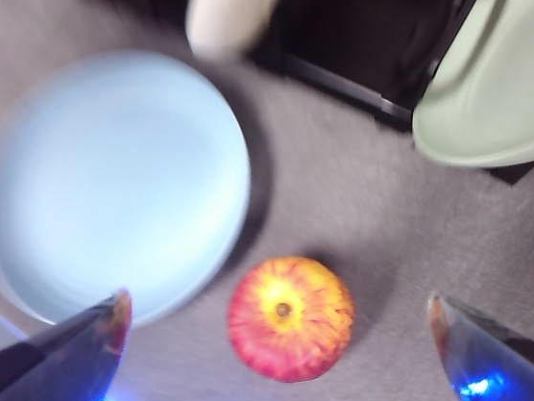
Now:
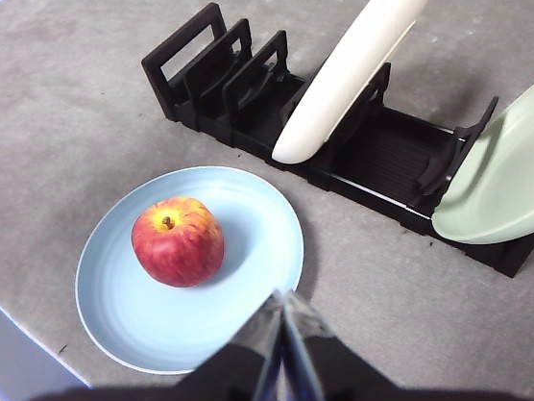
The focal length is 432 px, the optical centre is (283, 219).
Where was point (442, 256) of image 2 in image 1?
[425, 159]
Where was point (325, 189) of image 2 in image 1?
[279, 76]
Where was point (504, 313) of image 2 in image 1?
[497, 231]
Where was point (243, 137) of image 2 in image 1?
[165, 5]
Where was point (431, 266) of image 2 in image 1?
[411, 175]
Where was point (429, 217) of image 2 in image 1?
[410, 114]
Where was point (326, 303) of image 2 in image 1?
[283, 230]
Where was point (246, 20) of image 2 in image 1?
out of view
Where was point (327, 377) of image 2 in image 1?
on the gripper
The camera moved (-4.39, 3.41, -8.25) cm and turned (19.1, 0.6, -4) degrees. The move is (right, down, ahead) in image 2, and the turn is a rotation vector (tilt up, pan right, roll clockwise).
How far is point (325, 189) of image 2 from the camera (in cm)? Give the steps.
In image 1: (279, 76)
Lens distortion: small
With the camera's turn undone = (279, 76) rotated by (-19.1, -0.6, 4) degrees = (279, 225)
Parallax in x = 279 - 325 = -46 px
Pixels from centre = 279 - 283 = -4 px
Depth = (focal length * move right - pixels from centre * move ahead) / parallax = (432 * (-4.39) - (-4) * (-8.25)) / (-46) = (-1896.48 - 33) / (-46) = -1929.48 / (-46) = 41.9 cm
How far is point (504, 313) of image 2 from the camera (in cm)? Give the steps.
In image 1: (497, 231)
Lens distortion: small
With the camera's turn undone = (497, 231) rotated by (-19.1, -0.6, 4) degrees = (500, 398)
Parallax in y = 398 - 313 = 85 px
Pixels from centre = 398 - 219 = 179 px
Depth = (focal length * move down - pixels from centre * move ahead) / parallax = (432 * 3.41 - 179 * (-8.25)) / 85 = (1473.12 - (-1476.75)) / 85 = 2949.87 / 85 = 34.7 cm
